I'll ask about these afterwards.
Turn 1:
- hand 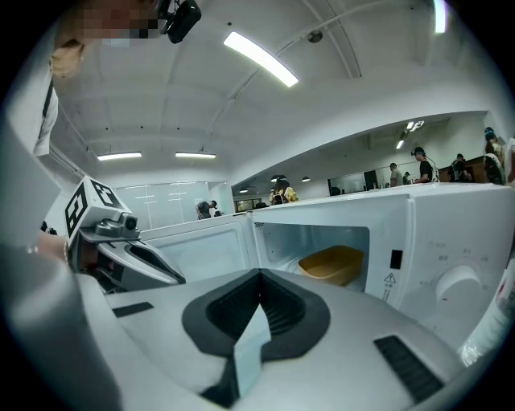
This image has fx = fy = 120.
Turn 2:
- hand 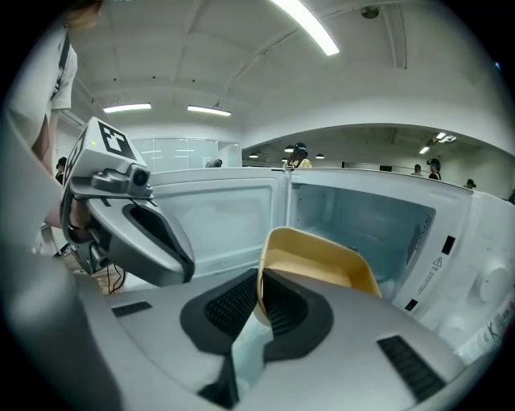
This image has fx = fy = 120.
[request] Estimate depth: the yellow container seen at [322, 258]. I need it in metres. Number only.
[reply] 0.15
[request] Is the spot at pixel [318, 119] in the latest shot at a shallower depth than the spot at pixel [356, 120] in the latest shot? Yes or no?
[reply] no
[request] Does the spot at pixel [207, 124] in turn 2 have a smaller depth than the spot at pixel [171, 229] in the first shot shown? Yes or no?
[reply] no
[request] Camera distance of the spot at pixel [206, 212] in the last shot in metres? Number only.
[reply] 0.24
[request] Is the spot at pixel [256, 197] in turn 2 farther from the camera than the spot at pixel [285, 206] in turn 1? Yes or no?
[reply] yes
